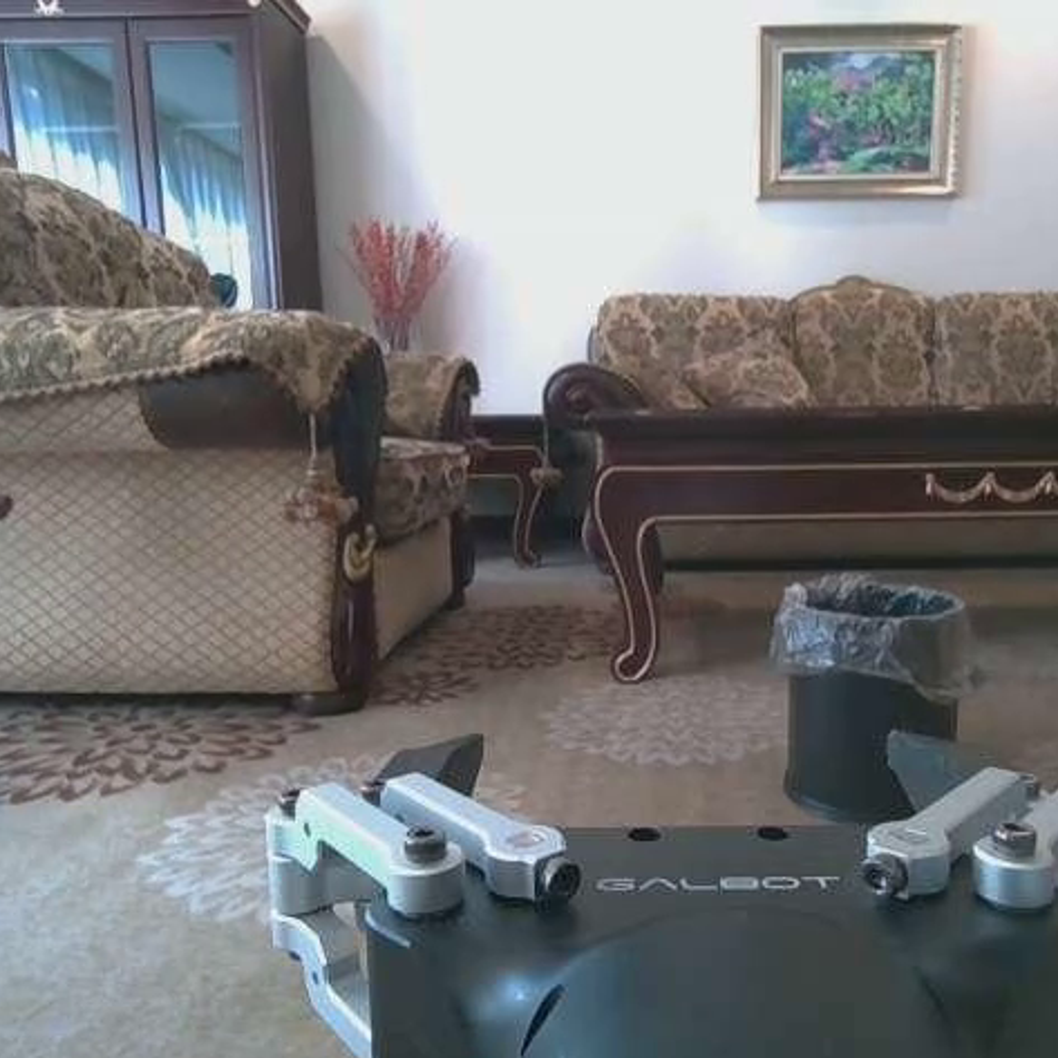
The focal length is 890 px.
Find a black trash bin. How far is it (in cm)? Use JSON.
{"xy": [875, 658], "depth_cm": 104.2}
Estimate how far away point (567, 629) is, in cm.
213.9
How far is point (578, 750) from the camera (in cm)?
136.5
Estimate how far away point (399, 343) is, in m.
3.47
